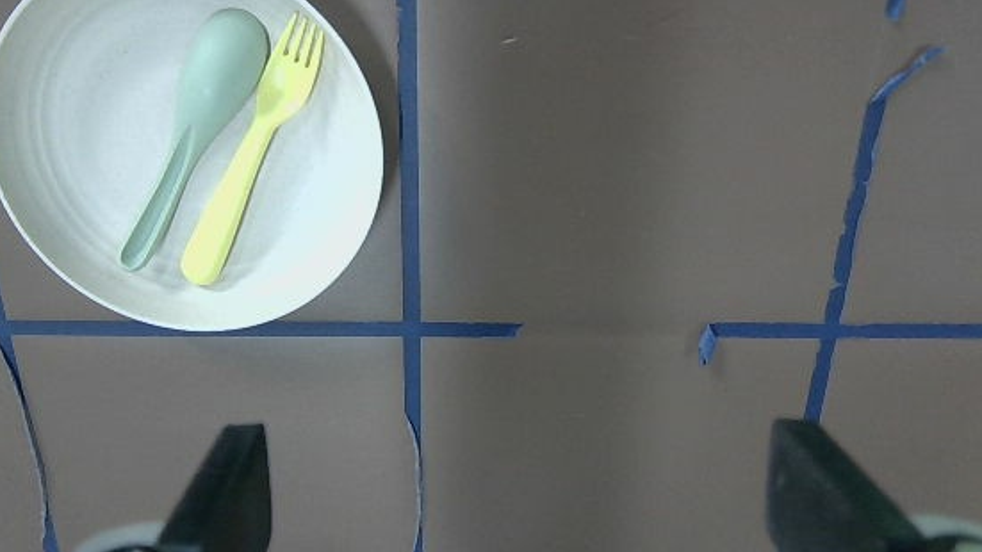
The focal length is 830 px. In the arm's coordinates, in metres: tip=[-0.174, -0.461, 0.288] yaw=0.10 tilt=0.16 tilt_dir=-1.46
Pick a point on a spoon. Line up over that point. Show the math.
Spoon: pixel (225, 59)
Going straight down, the gripper lands at: (489, 112)
Gap right in the picture ~ -0.127 m
Gap up in the picture ~ 0.032 m
Picture right, in the arm's axes = (cos(yaw), sin(yaw)) = (cos(0.10), sin(0.10)) = (0.995, 0.100)
Picture up, in the arm's axes = (-sin(yaw), cos(yaw)) = (-0.100, 0.995)
Move = gap right * picture right + gap up * picture up = -0.127 * (0.995, 0.100) + 0.032 * (-0.100, 0.995) = (-0.130, 0.019) m
Target = tip + move = (-0.174, -0.461) + (-0.130, 0.019) = (-0.304, -0.442) m
Distance to move = sqrt((-0.130)**2 + 0.019**2) = 0.131 m
Lined up before moving (within 0.02 m)? 0.131 >= 0.02, so no
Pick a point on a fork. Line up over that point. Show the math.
Fork: pixel (293, 61)
Going straight down, the gripper lands at: (489, 112)
Gap right in the picture ~ -0.096 m
Gap up in the picture ~ 0.030 m
Picture right, in the arm's axes = (cos(yaw), sin(yaw)) = (cos(0.10), sin(0.10)) = (0.995, 0.100)
Picture up, in the arm's axes = (-sin(yaw), cos(yaw)) = (-0.100, 0.995)
Move = gap right * picture right + gap up * picture up = -0.096 * (0.995, 0.100) + 0.030 * (-0.100, 0.995) = (-0.099, 0.020) m
Target = tip + move = (-0.174, -0.461) + (-0.099, 0.020) = (-0.273, -0.441) m
Distance to move = sqrt((-0.099)**2 + 0.020**2) = 0.101 m
Lined up before moving (within 0.02 m)? 0.101 >= 0.02, so no
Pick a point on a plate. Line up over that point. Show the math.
Plate: pixel (79, 82)
Going straight down, the gripper lands at: (489, 112)
Gap right in the picture ~ -0.209 m
Gap up in the picture ~ 0.020 m
Picture right, in the arm's axes = (cos(yaw), sin(yaw)) = (cos(0.10), sin(0.10)) = (0.995, 0.100)
Picture up, in the arm's axes = (-sin(yaw), cos(yaw)) = (-0.100, 0.995)
Move = gap right * picture right + gap up * picture up = -0.209 * (0.995, 0.100) + 0.020 * (-0.100, 0.995) = (-0.210, -0.001) m
Target = tip + move = (-0.174, -0.461) + (-0.210, -0.001) = (-0.384, -0.462) m
Distance to move = sqrt((-0.210)**2 + (-0.001)**2) = 0.210 m
Lined up before moving (within 0.02 m)? 0.210 >= 0.02, so no
